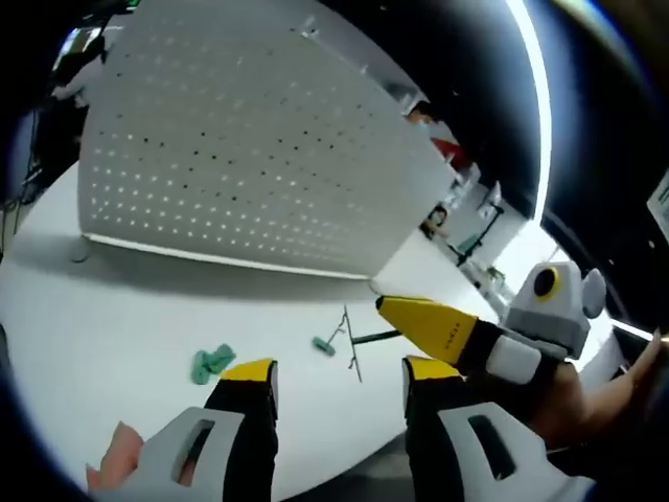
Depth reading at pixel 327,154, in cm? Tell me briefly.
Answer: The image puts pixel 327,154 at a depth of 31.4 cm.
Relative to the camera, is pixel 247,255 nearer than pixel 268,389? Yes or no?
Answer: No
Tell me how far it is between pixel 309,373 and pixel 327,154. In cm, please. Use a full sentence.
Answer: Taking depth into account, pixel 309,373 and pixel 327,154 are 33.1 cm apart.
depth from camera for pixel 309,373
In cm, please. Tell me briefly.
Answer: Measured from the camera, pixel 309,373 is 29.5 cm away.
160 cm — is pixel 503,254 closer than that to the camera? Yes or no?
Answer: No
